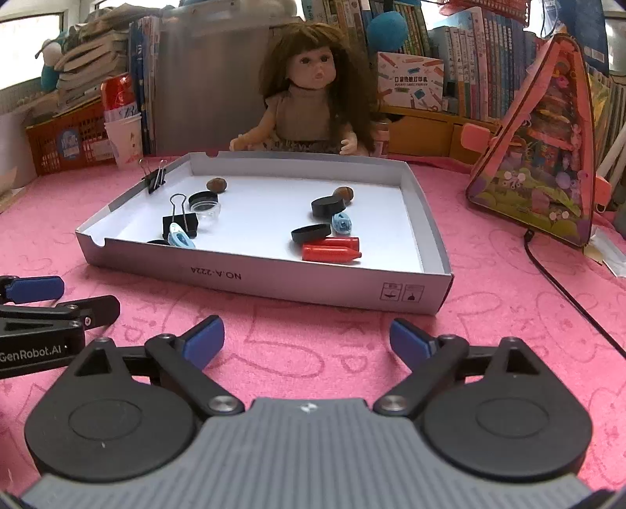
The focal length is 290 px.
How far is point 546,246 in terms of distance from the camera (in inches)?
10.02

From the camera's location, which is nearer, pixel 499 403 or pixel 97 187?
pixel 499 403

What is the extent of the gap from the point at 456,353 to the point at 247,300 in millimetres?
145

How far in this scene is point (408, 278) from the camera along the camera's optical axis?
0.167 m

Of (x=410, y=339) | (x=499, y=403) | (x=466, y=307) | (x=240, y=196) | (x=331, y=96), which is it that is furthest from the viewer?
(x=331, y=96)

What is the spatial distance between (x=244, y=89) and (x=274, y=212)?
29.7 cm

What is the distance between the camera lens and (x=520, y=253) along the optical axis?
0.243 meters

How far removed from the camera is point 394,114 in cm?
44.3

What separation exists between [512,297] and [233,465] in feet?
0.772

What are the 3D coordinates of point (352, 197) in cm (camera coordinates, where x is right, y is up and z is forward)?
(4.7, 5.6, 30.9)

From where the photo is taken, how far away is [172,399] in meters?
0.054

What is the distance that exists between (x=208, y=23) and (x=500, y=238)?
57.3 cm

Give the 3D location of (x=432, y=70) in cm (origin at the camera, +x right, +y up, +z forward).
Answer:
(20.7, 30.2, 39.5)

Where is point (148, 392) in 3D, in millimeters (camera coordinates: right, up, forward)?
(-37, -33, 54)

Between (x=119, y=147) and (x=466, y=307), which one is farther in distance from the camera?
(x=119, y=147)

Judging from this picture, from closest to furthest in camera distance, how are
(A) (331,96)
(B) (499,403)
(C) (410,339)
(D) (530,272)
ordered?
1. (B) (499,403)
2. (C) (410,339)
3. (D) (530,272)
4. (A) (331,96)

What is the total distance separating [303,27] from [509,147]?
0.989ft

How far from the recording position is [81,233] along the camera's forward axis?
19.3 cm

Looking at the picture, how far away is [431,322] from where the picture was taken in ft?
0.581

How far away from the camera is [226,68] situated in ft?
1.423

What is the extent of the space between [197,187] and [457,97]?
0.446 m

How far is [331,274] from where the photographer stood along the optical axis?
6.79 inches
